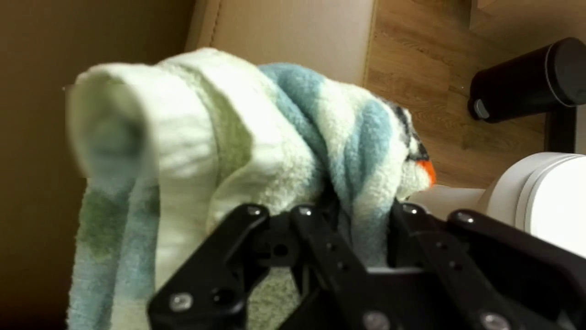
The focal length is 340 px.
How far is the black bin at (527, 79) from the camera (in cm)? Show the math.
Actual size: about 19.4 cm
Edges: (522, 55), (534, 114)
Apparent size = sqrt((534 - 522)^2 + (114 - 55)^2) = 60 px
Depth = focal length * actual size / apparent size = 340 * 19.4 / 60 = 109.9 cm
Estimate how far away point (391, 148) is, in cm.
13.8
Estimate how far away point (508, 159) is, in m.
1.273
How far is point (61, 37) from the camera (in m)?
0.341
